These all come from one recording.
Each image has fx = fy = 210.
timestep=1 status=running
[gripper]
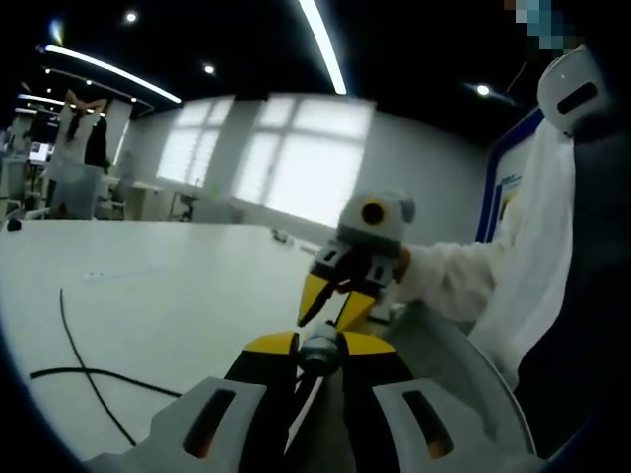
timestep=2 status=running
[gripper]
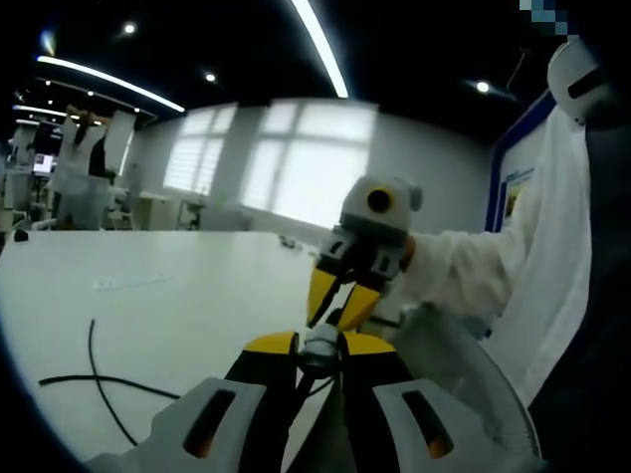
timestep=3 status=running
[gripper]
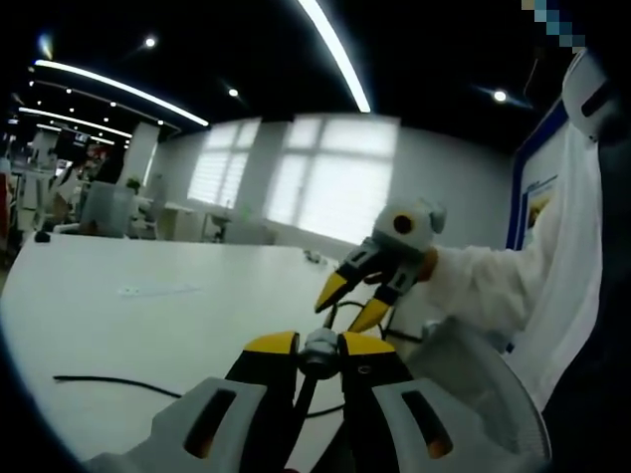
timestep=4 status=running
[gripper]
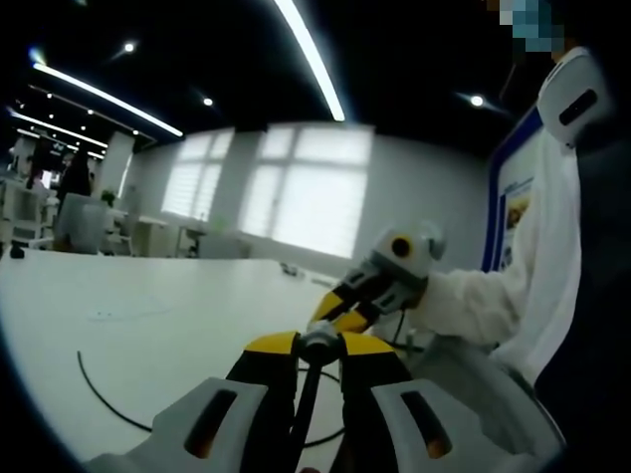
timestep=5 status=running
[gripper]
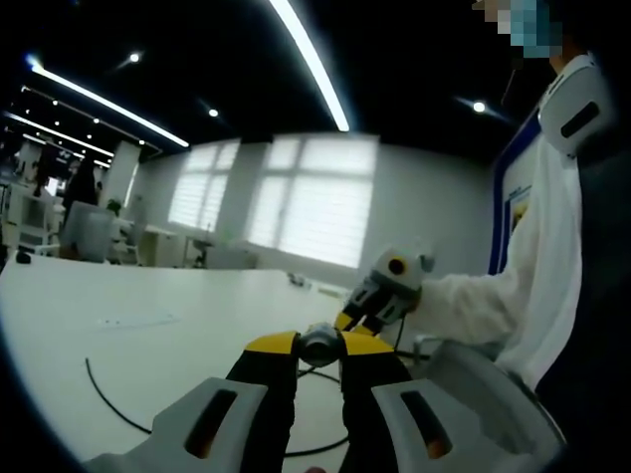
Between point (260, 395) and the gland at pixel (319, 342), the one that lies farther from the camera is the gland at pixel (319, 342).
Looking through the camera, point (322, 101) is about 2.30 m away.
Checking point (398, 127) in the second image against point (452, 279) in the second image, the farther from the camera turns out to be point (398, 127) in the second image.
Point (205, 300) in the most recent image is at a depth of 0.77 m.
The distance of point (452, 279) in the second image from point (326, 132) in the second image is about 2.57 m.
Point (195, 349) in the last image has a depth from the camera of 0.41 m.
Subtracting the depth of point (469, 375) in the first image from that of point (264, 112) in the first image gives 2.46 m.
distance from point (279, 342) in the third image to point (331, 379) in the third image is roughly 0.38 m
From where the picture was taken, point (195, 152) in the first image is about 2.88 m away.
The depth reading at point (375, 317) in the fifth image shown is 0.25 m.
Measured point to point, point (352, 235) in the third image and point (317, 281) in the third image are 1.41 m apart.
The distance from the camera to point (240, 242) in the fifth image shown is 2.85 m.
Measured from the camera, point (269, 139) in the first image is 2.59 m away.
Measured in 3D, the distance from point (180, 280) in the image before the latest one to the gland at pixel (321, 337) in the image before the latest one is 0.92 m.
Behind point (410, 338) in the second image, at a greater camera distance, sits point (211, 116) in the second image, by 2.67 m.
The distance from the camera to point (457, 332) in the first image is 0.19 m.
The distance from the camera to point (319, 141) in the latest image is 2.68 m.
